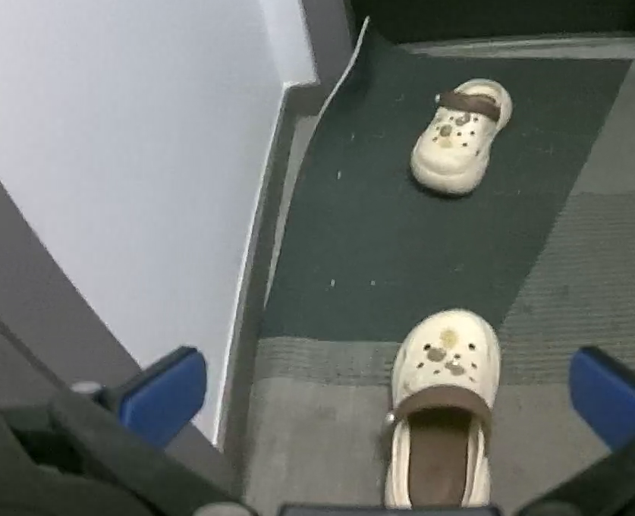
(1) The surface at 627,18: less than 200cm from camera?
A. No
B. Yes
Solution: B
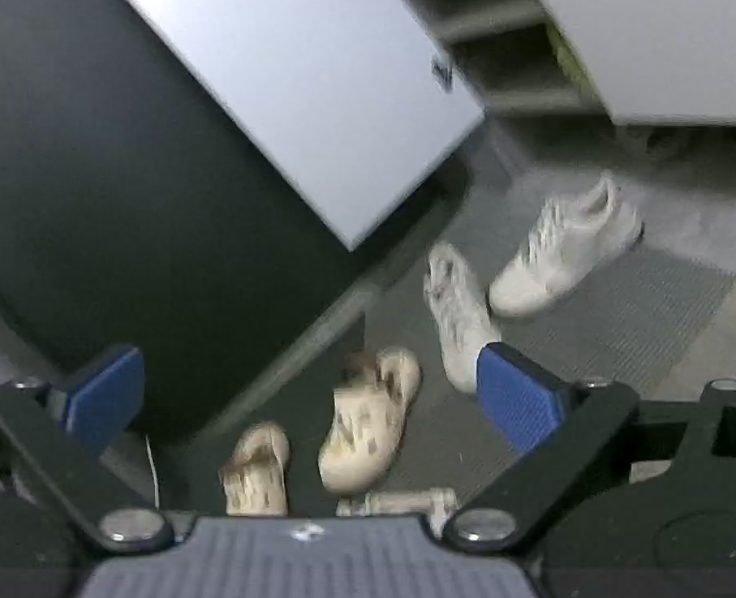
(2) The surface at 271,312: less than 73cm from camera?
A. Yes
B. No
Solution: B
